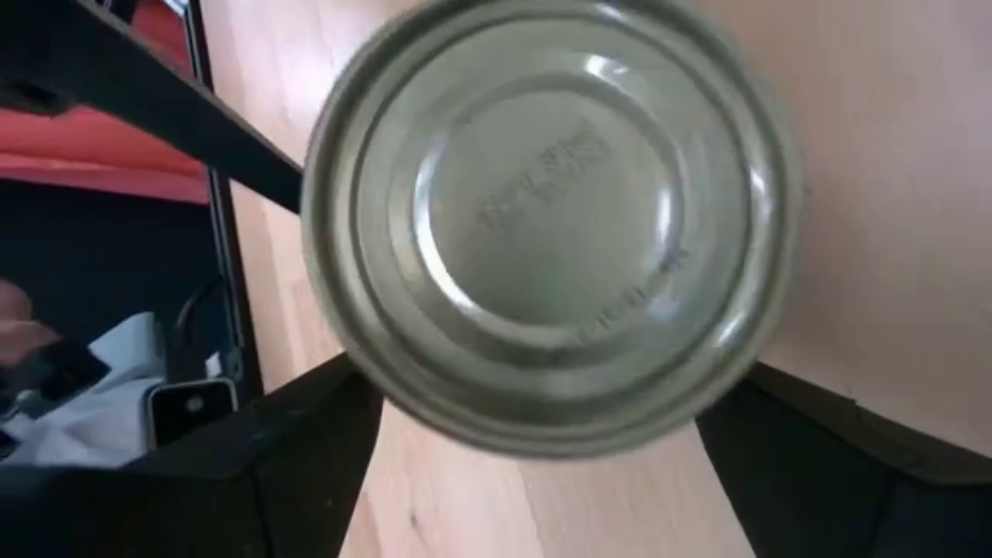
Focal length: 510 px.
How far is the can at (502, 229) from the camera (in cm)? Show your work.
Actual size ≈ 6.7 cm
Endpoints: (304, 229), (795, 229)
Apparent size = 795 − 304 = 491 px
Distance = focal length × actual size / apparent size = 510 × 6.7 / 491 = 7.0 cm
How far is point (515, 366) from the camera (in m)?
0.073
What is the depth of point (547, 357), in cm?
7.2
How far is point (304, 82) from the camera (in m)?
0.286
